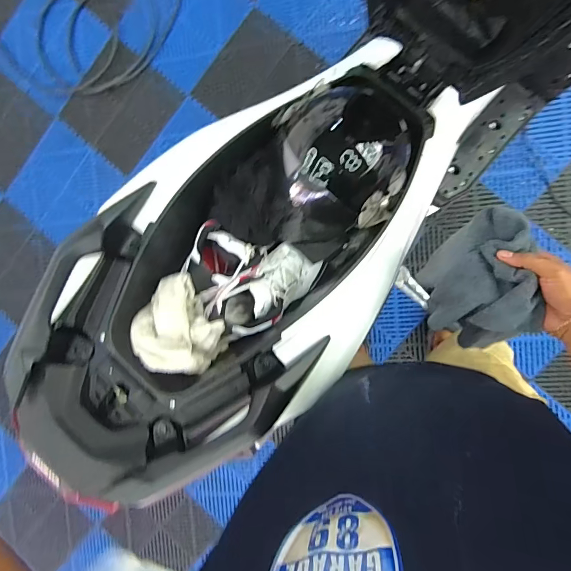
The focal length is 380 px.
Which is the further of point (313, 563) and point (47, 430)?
point (47, 430)

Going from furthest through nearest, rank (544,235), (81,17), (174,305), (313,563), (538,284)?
(81,17) → (544,235) → (174,305) → (538,284) → (313,563)

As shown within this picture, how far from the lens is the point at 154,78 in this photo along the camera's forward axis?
1404 mm

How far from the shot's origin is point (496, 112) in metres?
1.01

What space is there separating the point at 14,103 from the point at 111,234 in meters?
1.37

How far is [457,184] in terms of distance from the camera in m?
1.02

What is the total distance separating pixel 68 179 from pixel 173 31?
69.4cm

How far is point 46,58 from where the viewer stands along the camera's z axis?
145.5cm

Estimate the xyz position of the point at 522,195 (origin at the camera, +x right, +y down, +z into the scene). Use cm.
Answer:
(77.9, -29.8, 126.0)

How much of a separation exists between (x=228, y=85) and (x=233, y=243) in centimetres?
104.0

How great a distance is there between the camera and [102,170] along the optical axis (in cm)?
145.7

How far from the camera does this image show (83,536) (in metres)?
1.61

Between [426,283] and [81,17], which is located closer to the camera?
[426,283]

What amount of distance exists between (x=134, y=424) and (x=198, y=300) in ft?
0.75

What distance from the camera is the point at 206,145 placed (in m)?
0.68

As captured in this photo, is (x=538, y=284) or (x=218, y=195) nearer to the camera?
(x=538, y=284)

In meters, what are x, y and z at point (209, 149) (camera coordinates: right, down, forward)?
(-0.138, -0.247, 0.682)

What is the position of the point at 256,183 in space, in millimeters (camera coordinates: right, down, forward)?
(-51, -176, 651)

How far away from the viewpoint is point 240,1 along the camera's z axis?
1346 mm

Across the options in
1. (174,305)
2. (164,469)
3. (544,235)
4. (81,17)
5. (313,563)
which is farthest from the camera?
(81,17)

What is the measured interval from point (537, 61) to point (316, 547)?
1.12 m

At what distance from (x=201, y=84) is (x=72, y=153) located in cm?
57.5

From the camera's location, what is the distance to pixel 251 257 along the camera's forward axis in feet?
2.22
